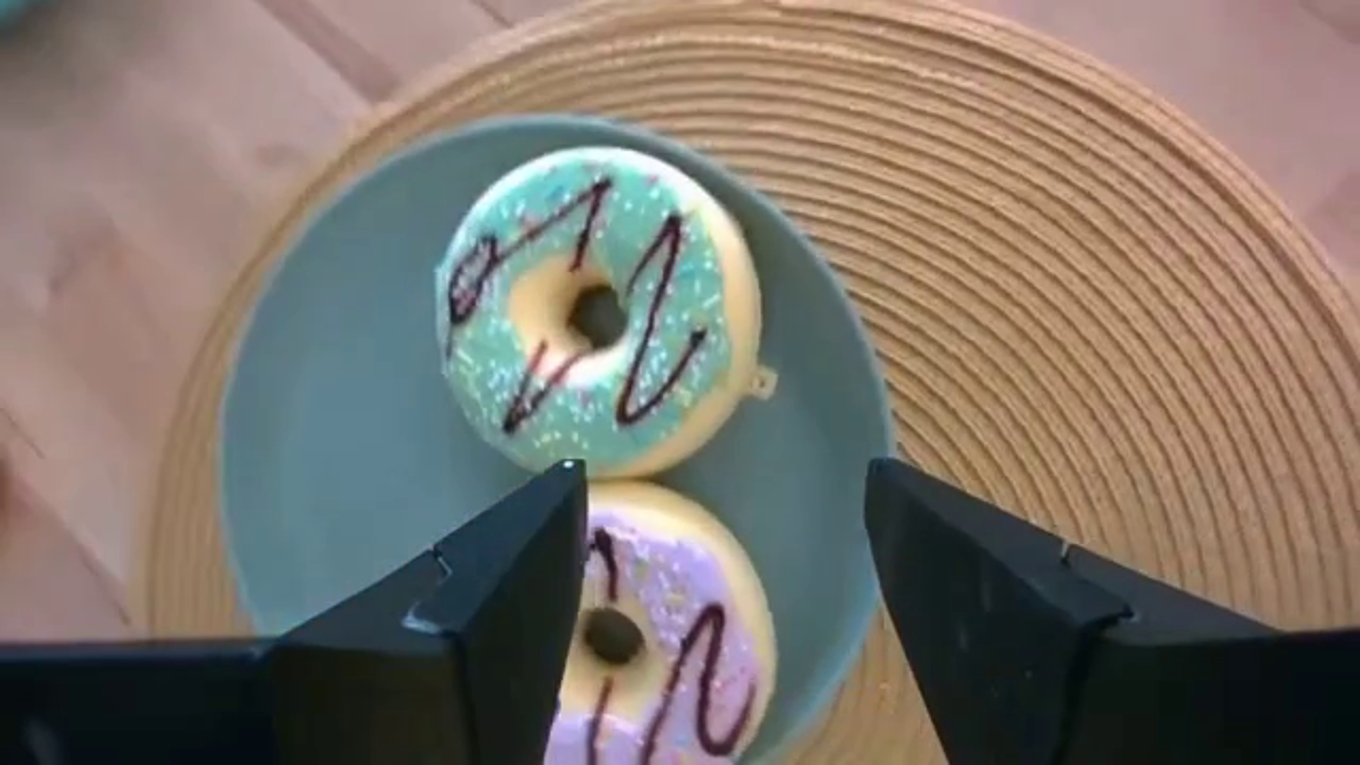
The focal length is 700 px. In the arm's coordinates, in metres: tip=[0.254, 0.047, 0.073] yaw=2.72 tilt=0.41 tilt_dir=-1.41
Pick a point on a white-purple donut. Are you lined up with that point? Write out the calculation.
White-purple donut: at (647, 636)
Going straight down, the gripper lands at: (779, 450)
Error right in the image ≈ -0.028 m
Error up in the image ≈ -0.042 m
Image right, in the arm's axes = (cos(yaw), sin(yaw)) = (cos(2.72), sin(2.72)) = (-0.912, 0.409)
Image up, in the arm's axes = (-sin(yaw), cos(yaw)) = (-0.409, -0.912)
Move = error right × image right + error up × image up = -0.028 × (-0.912, 0.409) + (-0.042) × (-0.409, -0.912) = (0.043, 0.027) m
New position = tip + move = (0.254, 0.047) + (0.043, 0.027) = (0.297, 0.074) m
Distance to move = √(0.043² + 0.027²) = 0.051 m
Lined up (within 0.02 m)? 0.051 ≥ 0.02, so no
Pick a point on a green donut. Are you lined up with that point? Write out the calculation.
Green donut: at (596, 313)
Going straight down, the gripper lands at: (779, 450)
Error right in the image ≈ -0.046 m
Error up in the image ≈ 0.035 m
Image right, in the arm's axes = (cos(yaw), sin(yaw)) = (cos(2.72), sin(2.72)) = (-0.912, 0.409)
Image up, in the arm's axes = (-sin(yaw), cos(yaw)) = (-0.409, -0.912)
Move = error right × image right + error up × image up = -0.046 × (-0.912, 0.409) + 0.035 × (-0.409, -0.912) = (0.028, -0.051) m
New position = tip + move = (0.254, 0.047) + (0.028, -0.051) = (0.282, -0.004) m
Distance to move = √(0.028² + (-0.051)²) = 0.058 m
Lined up (within 0.02 m)? 0.058 ≥ 0.02, so no
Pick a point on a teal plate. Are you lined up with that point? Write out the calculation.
Teal plate: at (341, 460)
Going straight down, the gripper lands at: (779, 450)
Error right in the image ≈ -0.128 m
Error up in the image ≈ -0.007 m
Image right, in the arm's axes = (cos(yaw), sin(yaw)) = (cos(2.72), sin(2.72)) = (-0.912, 0.409)
Image up, in the arm's axes = (-sin(yaw), cos(yaw)) = (-0.409, -0.912)
Move = error right × image right + error up × image up = -0.128 × (-0.912, 0.409) + (-0.007) × (-0.409, -0.912) = (0.120, -0.046) m
New position = tip + move = (0.254, 0.047) + (0.120, -0.046) = (0.374, 0.001) m
Distance to move = √(0.120² + (-0.046)²) = 0.129 m
Lined up (within 0.02 m)? 0.129 ≥ 0.02, so no
